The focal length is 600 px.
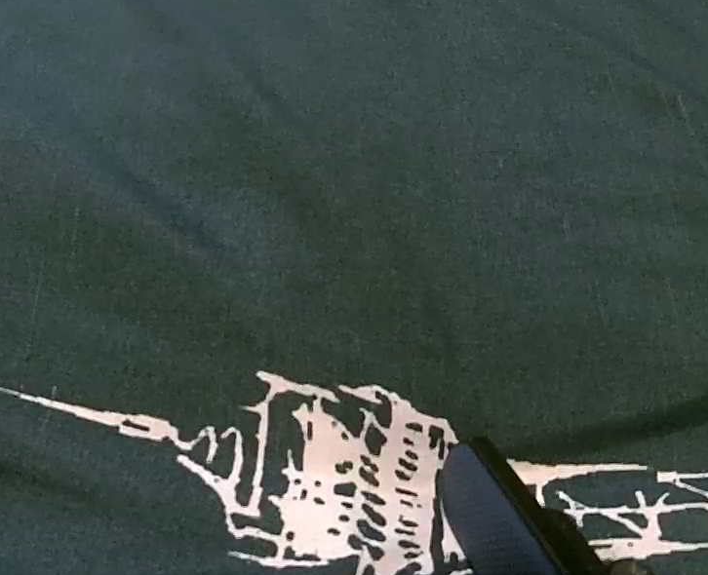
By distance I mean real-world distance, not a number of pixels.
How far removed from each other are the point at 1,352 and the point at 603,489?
0.106m

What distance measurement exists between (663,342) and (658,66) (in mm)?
86

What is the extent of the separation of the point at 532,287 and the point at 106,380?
74 millimetres

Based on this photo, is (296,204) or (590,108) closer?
(296,204)

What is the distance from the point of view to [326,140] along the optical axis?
4.60 inches

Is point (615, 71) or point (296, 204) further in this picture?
point (615, 71)

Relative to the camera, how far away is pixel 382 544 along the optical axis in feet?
0.290

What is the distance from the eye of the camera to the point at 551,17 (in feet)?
0.492

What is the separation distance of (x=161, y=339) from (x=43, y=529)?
0.037 metres

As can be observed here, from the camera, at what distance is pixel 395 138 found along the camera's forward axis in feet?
0.391

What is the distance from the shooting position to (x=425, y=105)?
125 mm

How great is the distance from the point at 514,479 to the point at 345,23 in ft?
0.358

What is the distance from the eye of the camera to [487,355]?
9.7cm

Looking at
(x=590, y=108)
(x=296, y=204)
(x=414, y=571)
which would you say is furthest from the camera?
(x=590, y=108)

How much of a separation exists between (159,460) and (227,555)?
18 millimetres

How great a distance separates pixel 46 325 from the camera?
89 mm

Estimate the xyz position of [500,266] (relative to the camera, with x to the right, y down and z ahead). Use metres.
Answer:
(0.027, -0.004, 0.105)

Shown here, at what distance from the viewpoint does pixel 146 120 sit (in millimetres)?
116

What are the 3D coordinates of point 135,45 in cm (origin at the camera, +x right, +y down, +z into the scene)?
(-5.0, -5.9, 12.9)

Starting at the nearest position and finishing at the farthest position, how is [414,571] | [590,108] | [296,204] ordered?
[414,571] → [296,204] → [590,108]

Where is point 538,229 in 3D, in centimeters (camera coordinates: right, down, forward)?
(3.6, -1.1, 11.1)

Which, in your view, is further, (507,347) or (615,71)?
(615,71)

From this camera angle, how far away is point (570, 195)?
11.6cm
